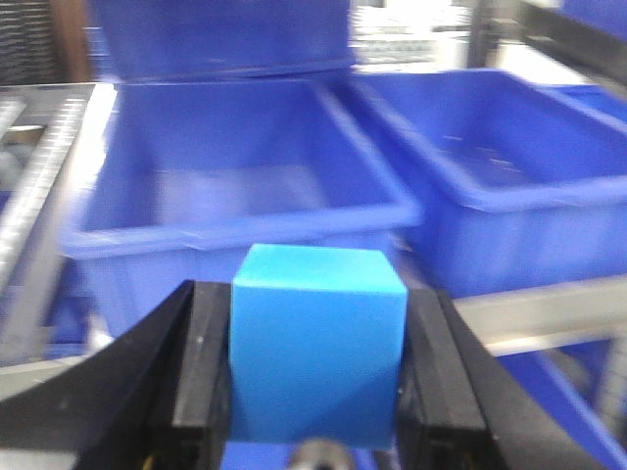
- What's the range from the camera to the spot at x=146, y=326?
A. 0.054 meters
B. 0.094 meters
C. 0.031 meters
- B
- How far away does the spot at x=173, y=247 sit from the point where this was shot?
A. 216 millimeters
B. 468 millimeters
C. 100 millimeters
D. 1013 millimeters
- B
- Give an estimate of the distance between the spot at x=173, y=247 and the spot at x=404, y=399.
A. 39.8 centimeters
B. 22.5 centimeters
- A
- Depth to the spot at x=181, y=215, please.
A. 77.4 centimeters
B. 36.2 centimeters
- A
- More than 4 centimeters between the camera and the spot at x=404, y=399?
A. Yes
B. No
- A
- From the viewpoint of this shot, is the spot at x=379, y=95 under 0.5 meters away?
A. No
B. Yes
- A
